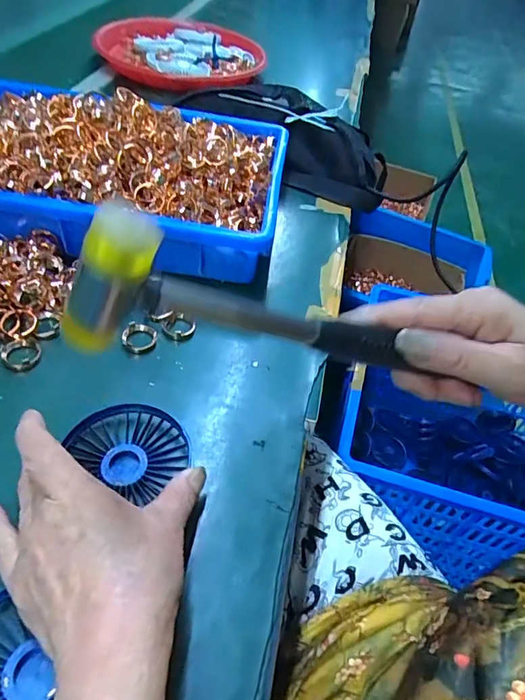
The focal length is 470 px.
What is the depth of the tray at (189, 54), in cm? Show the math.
Edge pixels: (92, 46), (266, 65)
Real span: about 29.2 cm
Apparent span = sqrt((266 - 92)^2 + (65 - 46)^2) = 175 px
Depth = focal length * real span / apparent span = 470 * 29.2 / 175 = 78.4 cm
